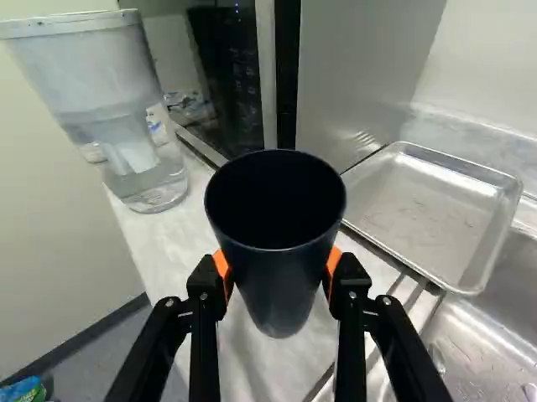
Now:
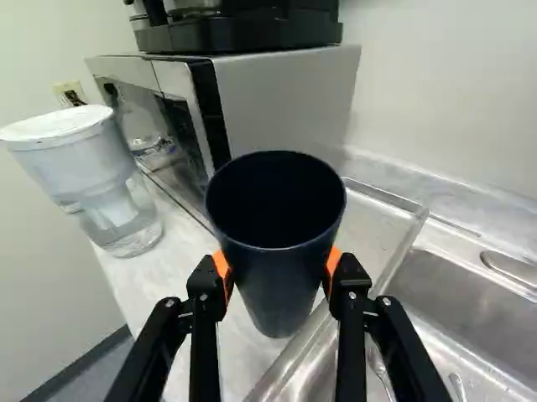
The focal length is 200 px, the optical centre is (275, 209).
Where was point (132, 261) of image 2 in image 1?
[153, 218]
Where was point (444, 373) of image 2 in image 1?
[515, 383]
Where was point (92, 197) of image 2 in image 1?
[107, 124]
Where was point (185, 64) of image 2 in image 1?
out of view
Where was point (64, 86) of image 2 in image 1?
hidden
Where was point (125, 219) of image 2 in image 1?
[146, 165]
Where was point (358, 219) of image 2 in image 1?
[428, 191]
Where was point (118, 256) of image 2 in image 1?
[138, 211]
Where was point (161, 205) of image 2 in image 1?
[187, 161]
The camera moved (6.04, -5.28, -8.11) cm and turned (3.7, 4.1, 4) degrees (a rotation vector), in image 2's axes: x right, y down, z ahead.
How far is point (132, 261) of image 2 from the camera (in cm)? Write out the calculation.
In image 1: (153, 218)
Lens distortion: small
With the camera's turn undone = (153, 218) rotated by (-3.7, -4.1, -4) degrees = (133, 241)
Shift in y = 241 - 261 = -20 px
Pixels from centre = 241 - 209 = 32 px
Depth = (focal length × move down - pixels from centre × move ahead) / shift = (200 × (-5.28) - 32 × (-8.11)) / (-20) = (-1056 - (-259.52)) / (-20) = -796.48 / (-20) = 39.8 cm
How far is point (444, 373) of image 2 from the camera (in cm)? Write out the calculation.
In image 1: (515, 383)
Lens distortion: too large to triangulate
Estimated depth ≈ 40.4 cm
